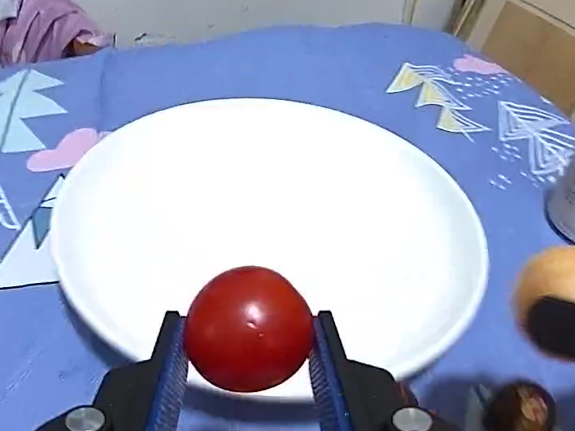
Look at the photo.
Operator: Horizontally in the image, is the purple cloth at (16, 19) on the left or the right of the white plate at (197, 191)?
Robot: left
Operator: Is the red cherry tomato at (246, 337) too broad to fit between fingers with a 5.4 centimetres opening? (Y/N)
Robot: N.
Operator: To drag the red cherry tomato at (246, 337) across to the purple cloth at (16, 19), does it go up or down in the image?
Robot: up
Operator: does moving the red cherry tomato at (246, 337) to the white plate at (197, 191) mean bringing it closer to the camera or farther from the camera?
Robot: farther
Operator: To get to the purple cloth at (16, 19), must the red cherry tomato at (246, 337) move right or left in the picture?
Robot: left
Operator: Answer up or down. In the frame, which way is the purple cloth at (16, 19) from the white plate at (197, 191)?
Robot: up
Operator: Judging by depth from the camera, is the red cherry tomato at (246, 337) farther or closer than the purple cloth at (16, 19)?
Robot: closer
